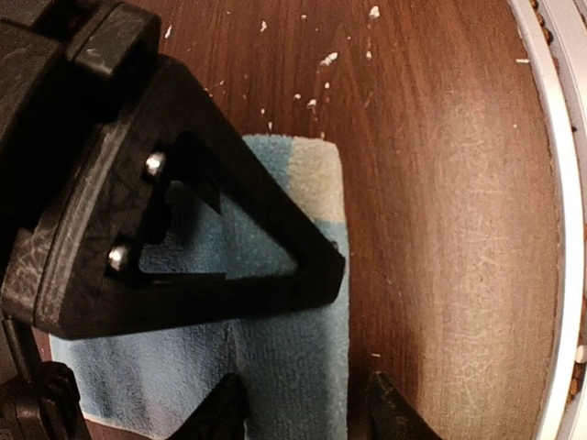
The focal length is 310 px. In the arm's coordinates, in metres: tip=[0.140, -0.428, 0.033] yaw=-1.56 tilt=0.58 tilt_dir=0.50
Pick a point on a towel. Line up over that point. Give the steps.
Towel: at (141, 382)
Going straight down, the gripper lands at: (304, 389)
Gap right in the picture ≈ -0.077 m
Gap up in the picture ≈ -0.015 m (as if seen from straight overhead; perspective puts the point's pixel above the landing spot)
Picture right, in the arm's axes = (cos(yaw), sin(yaw)) = (cos(-1.56), sin(-1.56)) = (0.011, -1.000)
Picture up, in the arm's axes = (-sin(yaw), cos(yaw)) = (1.000, 0.011)
Move = gap right · picture right + gap up · picture up = -0.077 · (0.011, -1.000) + (-0.015) · (1.000, 0.011) = (-0.016, 0.077) m
New position = tip + move = (0.140, -0.428) + (-0.016, 0.077) = (0.124, -0.351) m
Length of the move = √((-0.016)² + 0.077²) = 0.079 m
Lined up before the move (within 0.02 m)? 0.079 ≥ 0.02, so no
